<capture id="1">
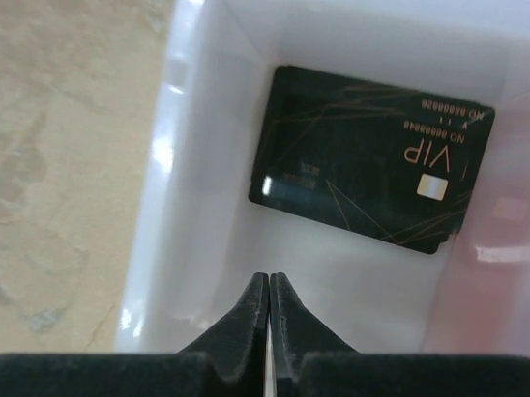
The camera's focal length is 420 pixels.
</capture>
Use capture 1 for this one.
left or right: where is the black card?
right
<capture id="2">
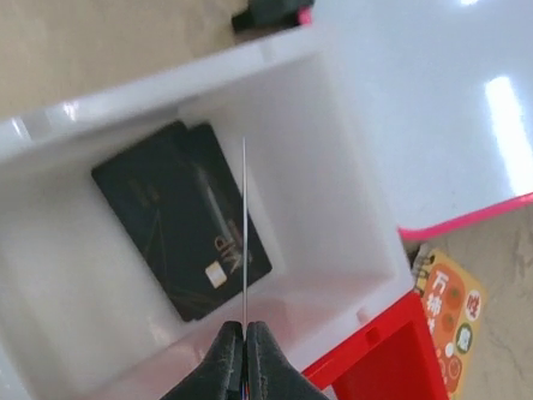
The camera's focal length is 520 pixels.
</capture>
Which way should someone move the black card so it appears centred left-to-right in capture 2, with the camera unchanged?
right
